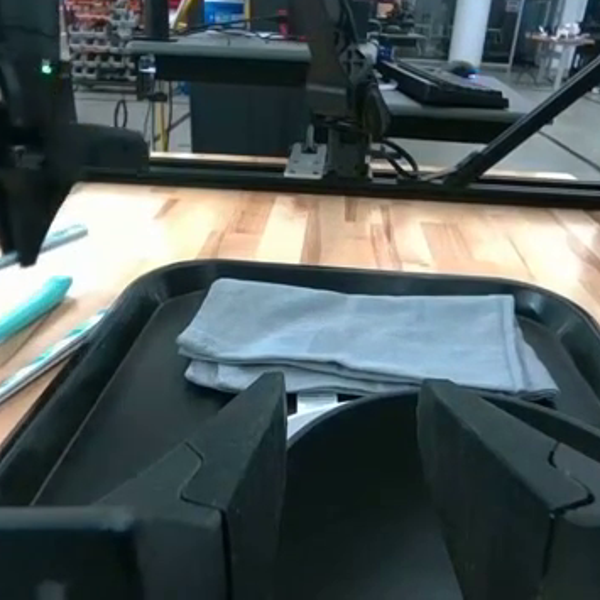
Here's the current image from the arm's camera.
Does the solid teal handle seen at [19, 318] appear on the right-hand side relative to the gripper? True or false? false
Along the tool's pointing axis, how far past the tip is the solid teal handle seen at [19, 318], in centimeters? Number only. 28.8
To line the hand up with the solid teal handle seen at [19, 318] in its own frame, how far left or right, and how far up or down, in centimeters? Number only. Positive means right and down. [-22.8, 9.9]
